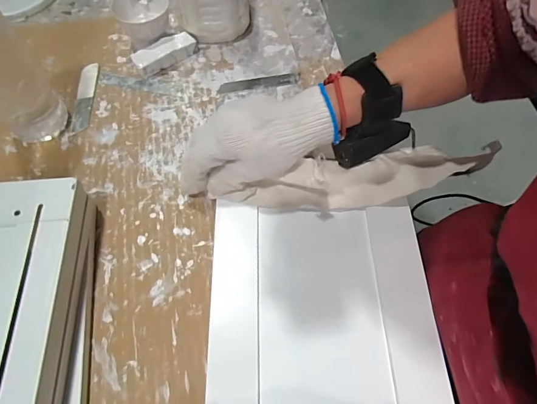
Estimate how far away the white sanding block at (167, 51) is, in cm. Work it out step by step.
Opposite edges: (136, 67), (194, 38)
True span: about 7.8 cm
Span in the image = sqrt((194 - 136)^2 + (67 - 38)^2) = 65 px
Focal length: about 370 px
Depth = focal length * true span / span in the image = 370 * 7.8 / 65 = 44.4 cm
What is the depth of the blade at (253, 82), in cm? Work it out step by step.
Opposite edges: (218, 88), (299, 77)
True span: about 9.6 cm
Span in the image = sqrt((299 - 218)^2 + (88 - 77)^2) = 82 px
Depth = focal length * true span / span in the image = 370 * 9.6 / 82 = 43.3 cm
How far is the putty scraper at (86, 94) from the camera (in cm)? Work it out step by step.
Opposite edges: (91, 63), (77, 133)
True span: about 8.0 cm
Span in the image = sqrt((91 - 77)^2 + (133 - 63)^2) = 71 px
Depth = focal length * true span / span in the image = 370 * 8.0 / 71 = 41.7 cm
